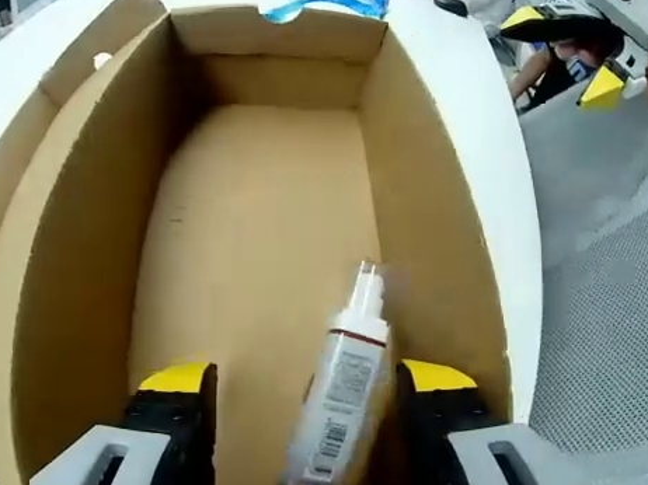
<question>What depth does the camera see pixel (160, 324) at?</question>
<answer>139 millimeters</answer>
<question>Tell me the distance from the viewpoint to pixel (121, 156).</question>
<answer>121 millimeters</answer>
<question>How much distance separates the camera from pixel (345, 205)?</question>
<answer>194 millimeters</answer>
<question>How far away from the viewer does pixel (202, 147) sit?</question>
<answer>191 millimeters</answer>
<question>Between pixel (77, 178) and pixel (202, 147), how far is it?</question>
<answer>114 millimeters</answer>
